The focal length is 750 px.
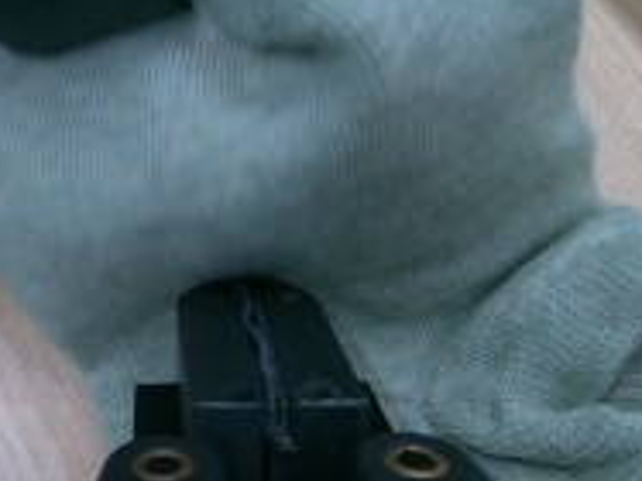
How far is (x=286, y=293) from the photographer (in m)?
0.086

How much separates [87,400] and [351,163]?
0.187 feet

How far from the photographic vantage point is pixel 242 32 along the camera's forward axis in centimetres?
7.3

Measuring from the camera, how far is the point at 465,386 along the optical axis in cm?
9.9

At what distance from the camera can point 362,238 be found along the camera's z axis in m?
0.087

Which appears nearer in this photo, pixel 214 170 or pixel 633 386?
pixel 214 170

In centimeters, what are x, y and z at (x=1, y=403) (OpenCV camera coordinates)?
(-4.9, 2.5, 10.8)

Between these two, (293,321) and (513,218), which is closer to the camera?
(293,321)

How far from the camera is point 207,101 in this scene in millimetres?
79

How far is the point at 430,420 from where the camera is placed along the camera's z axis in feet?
0.326

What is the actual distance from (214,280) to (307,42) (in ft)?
0.094

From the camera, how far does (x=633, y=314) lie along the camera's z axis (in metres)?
0.105

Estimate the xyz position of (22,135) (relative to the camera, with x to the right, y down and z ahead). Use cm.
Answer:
(-3.5, -1.2, 8.4)

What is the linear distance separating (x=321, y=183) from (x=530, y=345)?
0.040 m

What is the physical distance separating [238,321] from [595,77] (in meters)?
0.086

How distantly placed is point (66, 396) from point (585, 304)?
74 millimetres

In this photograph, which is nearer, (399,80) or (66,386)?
(399,80)

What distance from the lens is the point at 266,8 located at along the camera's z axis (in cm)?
7.3

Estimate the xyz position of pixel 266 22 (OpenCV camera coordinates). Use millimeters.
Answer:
(-6, -21, 74)

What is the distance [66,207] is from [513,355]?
61 mm

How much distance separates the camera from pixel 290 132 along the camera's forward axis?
3.12 inches
